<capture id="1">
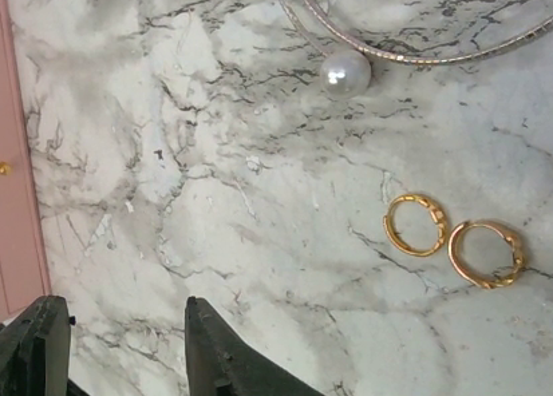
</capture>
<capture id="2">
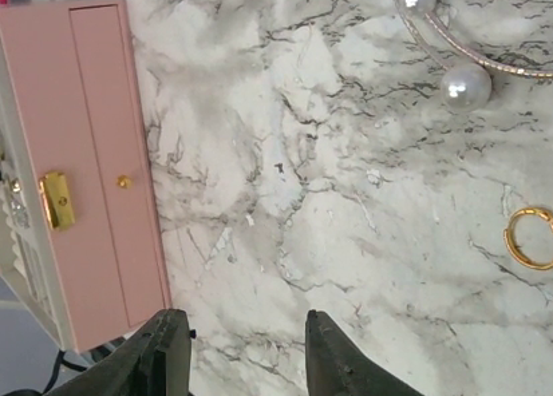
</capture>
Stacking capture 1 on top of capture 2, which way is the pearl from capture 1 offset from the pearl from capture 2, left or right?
left

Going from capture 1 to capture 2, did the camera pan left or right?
left

